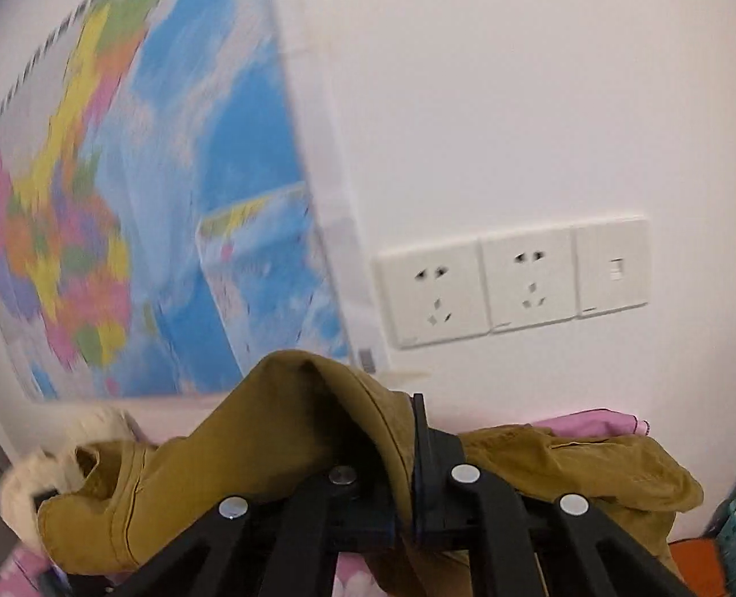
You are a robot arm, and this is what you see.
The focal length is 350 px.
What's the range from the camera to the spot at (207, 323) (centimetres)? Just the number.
35

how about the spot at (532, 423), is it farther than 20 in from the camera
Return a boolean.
false

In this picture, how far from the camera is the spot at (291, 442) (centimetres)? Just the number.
9

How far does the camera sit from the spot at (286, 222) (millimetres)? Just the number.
296

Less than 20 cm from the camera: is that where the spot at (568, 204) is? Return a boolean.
false

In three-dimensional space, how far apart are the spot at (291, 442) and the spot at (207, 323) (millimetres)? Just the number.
301

